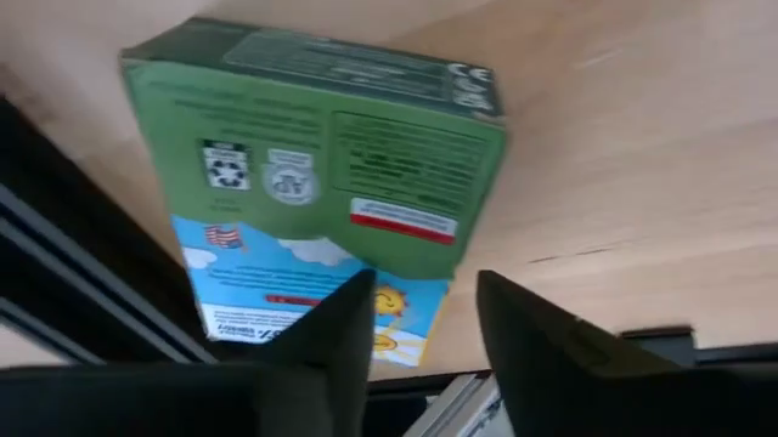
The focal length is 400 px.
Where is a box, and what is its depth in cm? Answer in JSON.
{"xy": [325, 140], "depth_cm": 7.3}
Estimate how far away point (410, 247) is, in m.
0.09
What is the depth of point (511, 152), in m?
0.10
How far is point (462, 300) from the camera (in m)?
0.14
